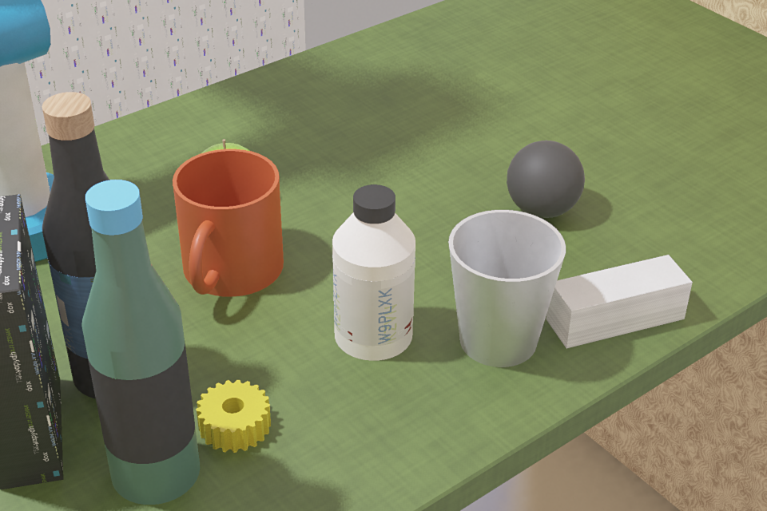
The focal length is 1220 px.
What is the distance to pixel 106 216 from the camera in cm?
68.2

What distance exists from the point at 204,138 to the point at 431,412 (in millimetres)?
411

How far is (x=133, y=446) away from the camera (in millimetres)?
777

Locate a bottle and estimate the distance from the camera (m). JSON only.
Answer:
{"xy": [373, 278], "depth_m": 0.872}

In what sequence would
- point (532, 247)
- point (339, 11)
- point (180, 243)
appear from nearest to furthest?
point (532, 247)
point (180, 243)
point (339, 11)

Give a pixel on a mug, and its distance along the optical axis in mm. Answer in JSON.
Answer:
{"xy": [232, 233], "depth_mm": 940}

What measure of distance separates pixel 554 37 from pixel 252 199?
46.6 centimetres

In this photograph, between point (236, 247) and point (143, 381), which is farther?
point (236, 247)

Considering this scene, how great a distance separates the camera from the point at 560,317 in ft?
3.062

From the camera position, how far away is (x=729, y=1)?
4.430ft

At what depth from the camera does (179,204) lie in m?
0.944

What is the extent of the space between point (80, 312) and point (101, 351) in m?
0.114

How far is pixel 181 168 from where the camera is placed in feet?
3.174

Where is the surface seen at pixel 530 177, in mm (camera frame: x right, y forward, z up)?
(123, 1024, 65)

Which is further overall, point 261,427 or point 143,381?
point 261,427

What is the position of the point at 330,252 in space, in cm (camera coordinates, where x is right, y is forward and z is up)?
(-4.4, 102.5, 0.2)

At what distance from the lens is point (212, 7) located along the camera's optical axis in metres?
2.270

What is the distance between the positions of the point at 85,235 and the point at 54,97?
92mm

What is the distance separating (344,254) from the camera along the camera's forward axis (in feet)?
2.864
